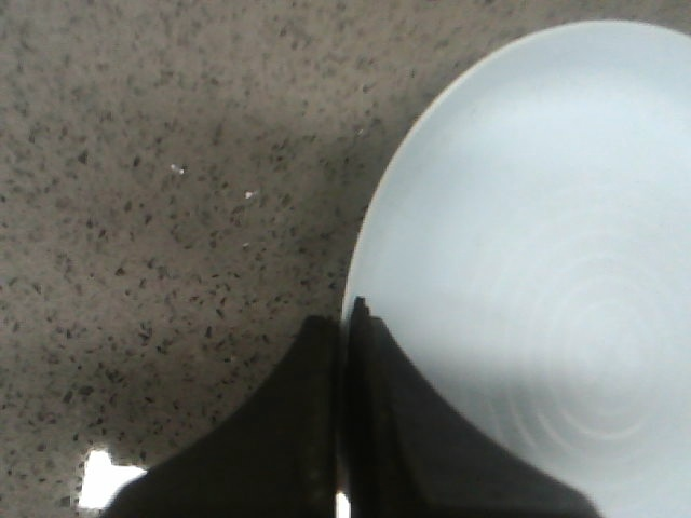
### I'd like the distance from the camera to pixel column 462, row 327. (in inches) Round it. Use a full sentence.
Pixel column 462, row 327 lies at roughly 6in from the camera.

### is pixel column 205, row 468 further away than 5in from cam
No

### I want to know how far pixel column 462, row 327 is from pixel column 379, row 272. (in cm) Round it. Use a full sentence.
The Euclidean distance from pixel column 462, row 327 to pixel column 379, row 272 measures 3cm.

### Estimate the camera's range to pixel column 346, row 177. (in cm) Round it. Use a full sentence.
The distance from the camera to pixel column 346, row 177 is 18cm.

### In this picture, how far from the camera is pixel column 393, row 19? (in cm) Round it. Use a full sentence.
Seen from the camera, pixel column 393, row 19 lies at a depth of 19cm.

